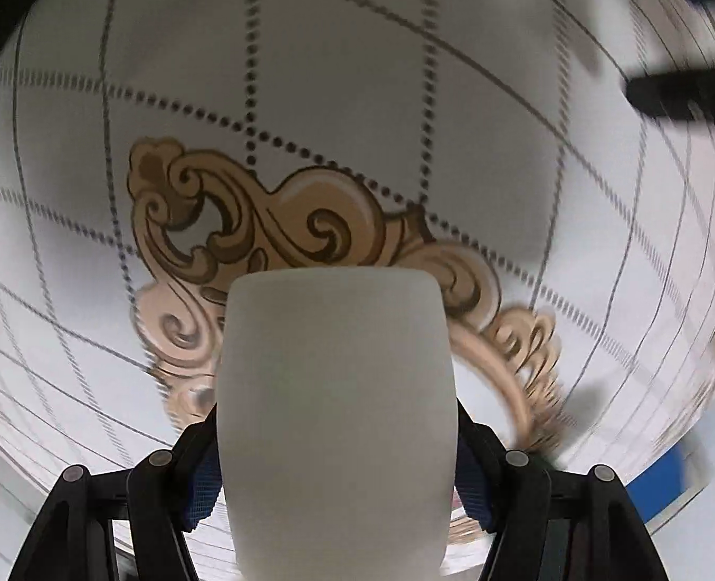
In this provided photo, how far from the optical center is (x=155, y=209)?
96mm

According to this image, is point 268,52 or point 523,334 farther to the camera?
point 523,334

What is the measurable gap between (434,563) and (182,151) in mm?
153

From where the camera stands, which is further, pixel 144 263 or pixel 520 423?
pixel 520 423

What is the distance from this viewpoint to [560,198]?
107 mm

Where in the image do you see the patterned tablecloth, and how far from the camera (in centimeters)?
(340,108), 9.0 centimeters

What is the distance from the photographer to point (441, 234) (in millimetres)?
110

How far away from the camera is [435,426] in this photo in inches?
3.10

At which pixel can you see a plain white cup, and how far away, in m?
(337,425), 0.072 m

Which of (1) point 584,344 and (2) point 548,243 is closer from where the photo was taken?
(2) point 548,243

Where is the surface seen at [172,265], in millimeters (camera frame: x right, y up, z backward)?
(-67, 10, -105)

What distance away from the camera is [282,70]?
0.082 m

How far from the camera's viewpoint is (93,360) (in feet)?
0.394

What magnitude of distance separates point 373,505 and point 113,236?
0.126m

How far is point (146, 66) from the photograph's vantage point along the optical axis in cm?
7.3

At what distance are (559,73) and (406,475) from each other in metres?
0.145

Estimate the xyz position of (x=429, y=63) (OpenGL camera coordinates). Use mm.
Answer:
(24, 73, -84)

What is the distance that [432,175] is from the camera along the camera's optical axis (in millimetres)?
101

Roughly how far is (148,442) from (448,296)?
0.180 meters
